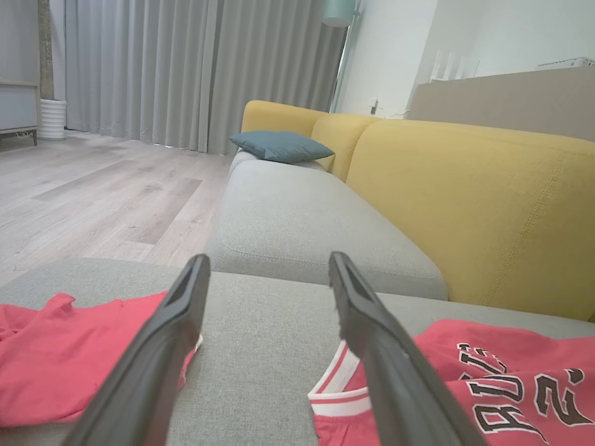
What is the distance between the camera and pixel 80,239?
1.13m.
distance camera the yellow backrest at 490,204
0.70m.
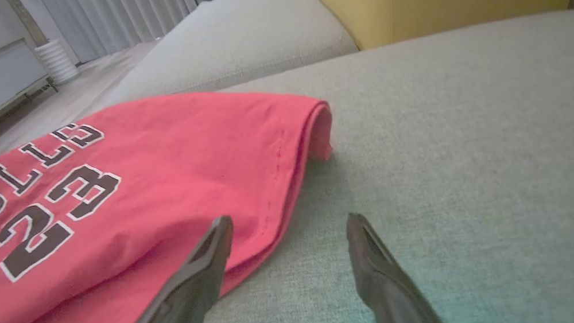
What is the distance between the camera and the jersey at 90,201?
0.19m.
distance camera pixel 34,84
2.45m.
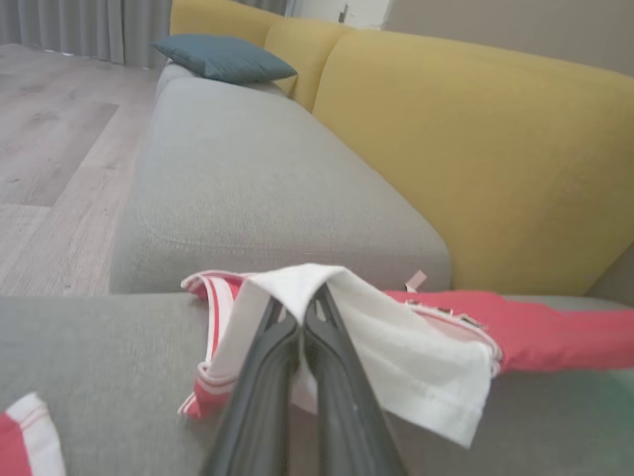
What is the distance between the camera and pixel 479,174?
0.62m.
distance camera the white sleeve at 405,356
0.12m.
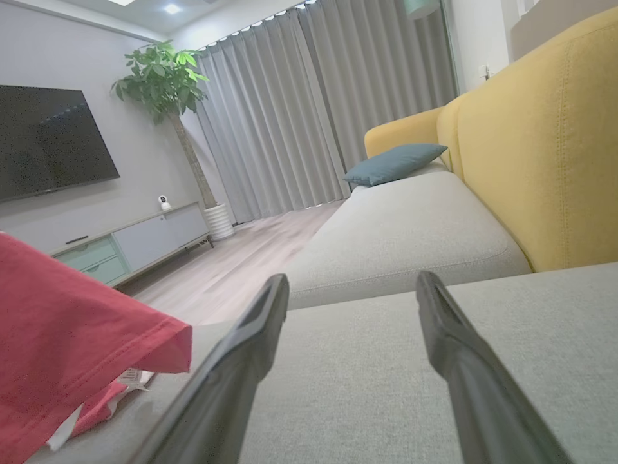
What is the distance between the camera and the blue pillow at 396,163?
1.66m.
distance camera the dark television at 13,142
2.24m.
